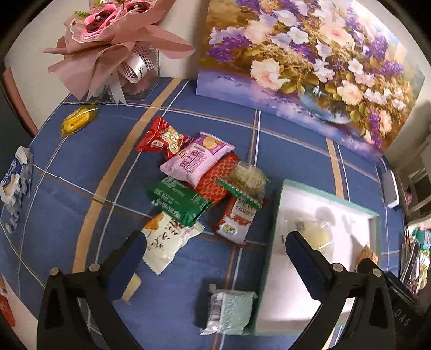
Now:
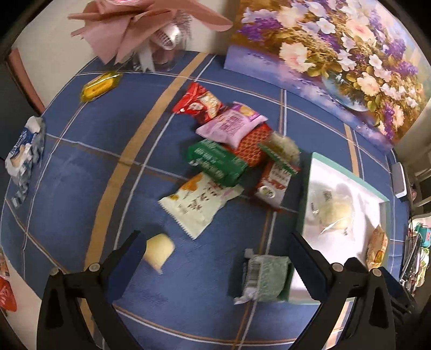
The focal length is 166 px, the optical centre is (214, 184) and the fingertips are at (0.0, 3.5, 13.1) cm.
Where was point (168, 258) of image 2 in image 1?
[135, 291]
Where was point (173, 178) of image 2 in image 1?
[139, 216]
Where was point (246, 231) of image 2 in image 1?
[210, 266]
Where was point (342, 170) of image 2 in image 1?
[320, 193]
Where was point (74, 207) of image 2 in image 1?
[58, 238]
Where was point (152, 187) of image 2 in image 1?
[121, 225]
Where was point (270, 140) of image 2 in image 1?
[232, 174]
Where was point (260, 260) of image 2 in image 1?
[222, 296]
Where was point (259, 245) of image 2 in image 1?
[224, 280]
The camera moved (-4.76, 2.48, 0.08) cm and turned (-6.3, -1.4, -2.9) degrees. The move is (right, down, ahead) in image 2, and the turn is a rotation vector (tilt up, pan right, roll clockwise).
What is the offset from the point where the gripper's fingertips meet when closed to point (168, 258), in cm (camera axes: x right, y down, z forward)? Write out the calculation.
Match in image 1: (135, 291)
Lens distortion: too large to triangulate
Estimated depth ≈ 18.7 cm
Right of the camera ≈ -5.8 cm
Down from the camera ≈ 9.2 cm
Offset = (right, down, depth) − fingertips = (-5.8, 9.2, 18.7) − (0.0, 3.5, 13.1) = (-5.8, 5.7, 5.6) cm
Would closing now pinch that exact spot? no
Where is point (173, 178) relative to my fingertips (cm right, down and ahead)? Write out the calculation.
Match in image 1: (139, 216)
Lens distortion: too large to triangulate
Estimated depth ≈ 22.4 cm
Right of the camera ≈ -5.7 cm
Down from the camera ≈ -0.9 cm
Offset = (right, down, depth) − fingertips = (-5.7, -0.9, 22.4) − (0.0, 3.5, 13.1) = (-5.7, -4.4, 9.3) cm
Would closing now pinch that exact spot? no
